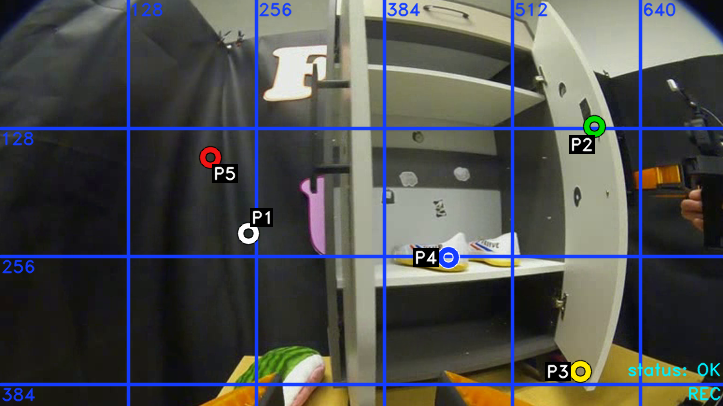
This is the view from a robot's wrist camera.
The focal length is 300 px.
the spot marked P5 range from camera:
82.2cm
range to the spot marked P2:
41.0cm
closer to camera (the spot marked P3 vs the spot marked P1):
The spot marked P3
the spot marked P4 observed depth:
49.6cm
